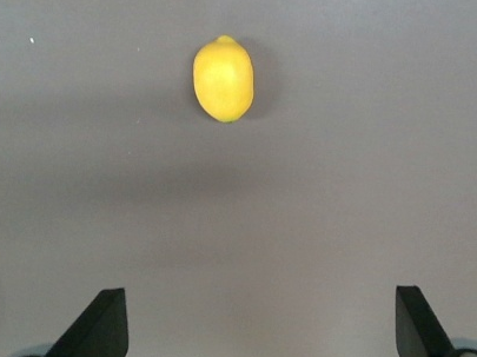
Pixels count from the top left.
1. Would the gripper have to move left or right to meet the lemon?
left
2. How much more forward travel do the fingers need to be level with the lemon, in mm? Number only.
313
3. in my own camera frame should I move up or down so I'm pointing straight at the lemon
up
